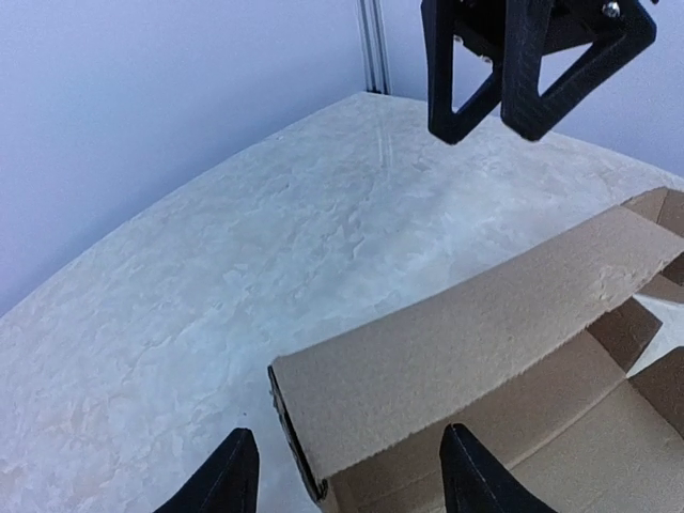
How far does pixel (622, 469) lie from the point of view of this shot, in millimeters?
It's about 137 millimeters away.
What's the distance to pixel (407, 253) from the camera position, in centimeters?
I'd say 29 centimeters.
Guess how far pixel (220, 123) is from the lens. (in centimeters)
Depth: 47 centimeters.
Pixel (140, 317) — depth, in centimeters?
Depth: 27 centimeters.
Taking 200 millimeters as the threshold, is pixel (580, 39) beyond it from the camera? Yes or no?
no
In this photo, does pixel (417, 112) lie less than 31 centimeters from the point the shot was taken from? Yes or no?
no
